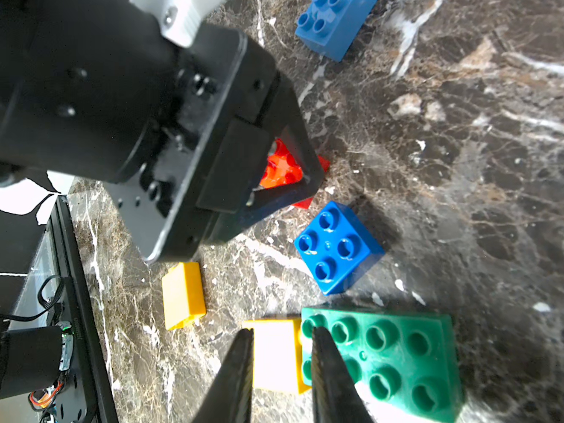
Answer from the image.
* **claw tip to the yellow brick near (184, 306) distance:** 5.7 in
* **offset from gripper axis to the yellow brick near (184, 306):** left 2.8 in / down 3.5 in
